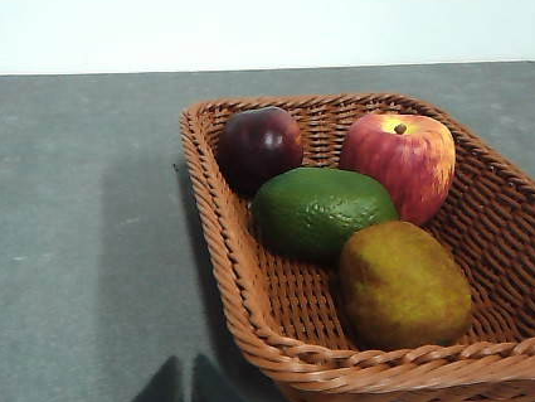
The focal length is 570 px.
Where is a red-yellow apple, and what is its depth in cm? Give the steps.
Position in the image: (407, 151)
Edges: (360, 119), (447, 193)
Size in the image = √((447 − 360)² + (193 − 119)²) = 114 px
True size ≈ 7.0 cm
Distance = focal length × true size ÷ size in the image = 570 × 7.0 ÷ 114 = 35.0 cm
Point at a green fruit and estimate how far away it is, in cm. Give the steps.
Position in the image: (309, 209)
Edges: (266, 243), (367, 176)
Size in the image = √((367 − 266)² + (243 − 176)²) = 121 px
True size ≈ 7.0 cm
Distance = focal length × true size ÷ size in the image = 570 × 7.0 ÷ 121 = 33.0 cm
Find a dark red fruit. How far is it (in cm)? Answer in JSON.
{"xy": [258, 149], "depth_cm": 38.1}
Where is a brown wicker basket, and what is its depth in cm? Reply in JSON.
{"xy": [512, 235], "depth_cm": 32.3}
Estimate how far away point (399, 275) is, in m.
0.264
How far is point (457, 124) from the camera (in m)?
0.401
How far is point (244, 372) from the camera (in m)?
0.284
